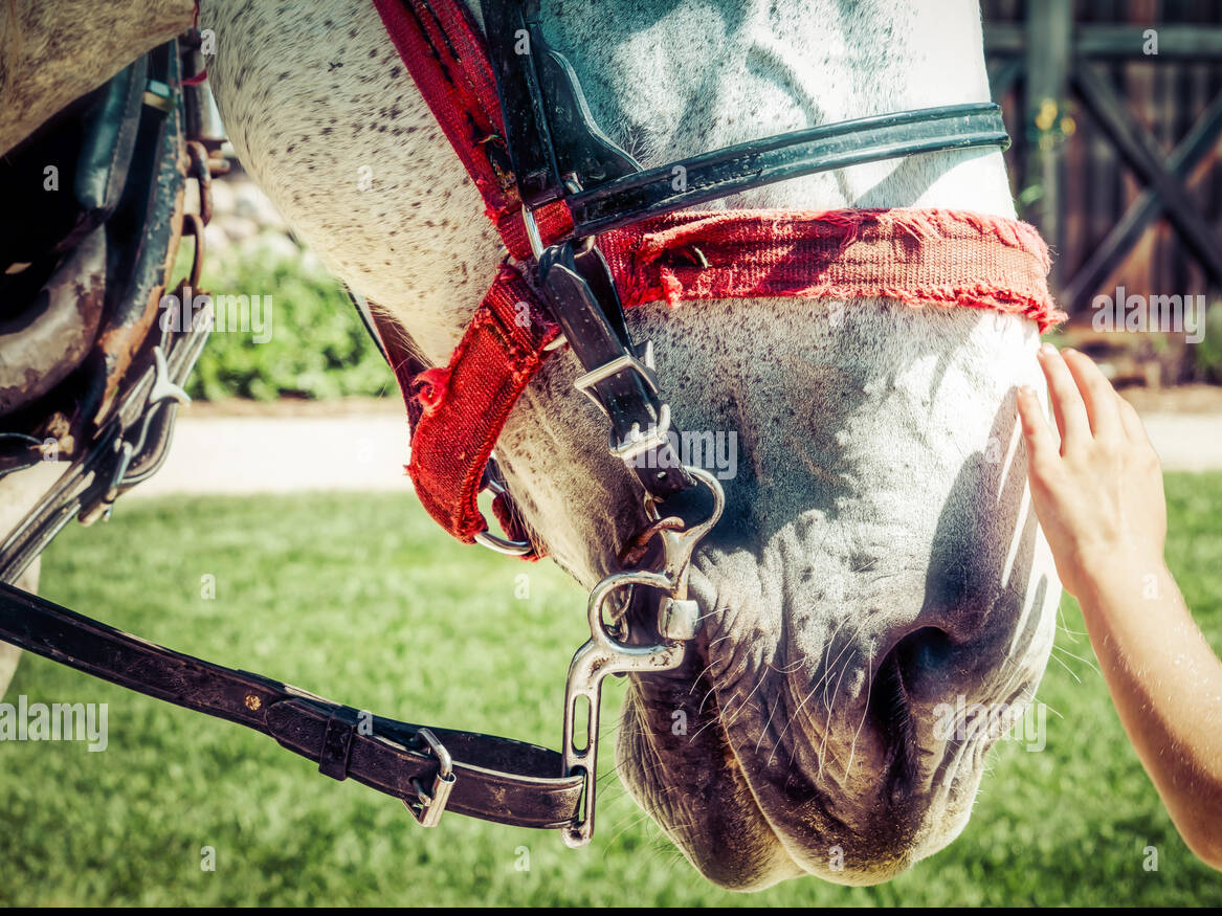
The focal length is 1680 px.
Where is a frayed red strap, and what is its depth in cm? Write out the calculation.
Location: (836, 258)
Edges: (603, 249), (1048, 266)
Size in pixels = √((1048 - 603)² + (266 - 249)²) = 445 px
Actual size ≈ 20.9 cm
Depth = focal length · actual size / size in pixels = 1680 · 20.9 / 445 = 78.9 cm
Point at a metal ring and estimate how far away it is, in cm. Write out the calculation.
Location: (493, 537)
Edges: (488, 456), (508, 555)
Size in pixels = √((508 - 488)² + (555 - 456)²) = 101 px
Actual size ≈ 5.7 cm
Depth = focal length · actual size / size in pixels = 1680 · 5.7 / 101 = 94.8 cm
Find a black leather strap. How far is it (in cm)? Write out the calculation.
Location: (783, 161)
Edges: (571, 209), (999, 112)
Size in pixels = √((999 - 571)² + (209 - 112)²) = 439 px
Actual size ≈ 20.6 cm
Depth = focal length · actual size / size in pixels = 1680 · 20.6 / 439 = 78.8 cm
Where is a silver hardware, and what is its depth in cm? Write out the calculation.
Location: (627, 656)
Edges: (562, 839), (707, 474)
Size in pixels = √((707 - 562)² + (839 - 474)²) = 393 px
Actual size ≈ 19.0 cm
Depth = focal length · actual size / size in pixels = 1680 · 19.0 / 393 = 81.2 cm
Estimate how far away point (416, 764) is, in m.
0.894
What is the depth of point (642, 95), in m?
0.805
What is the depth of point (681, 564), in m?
0.801
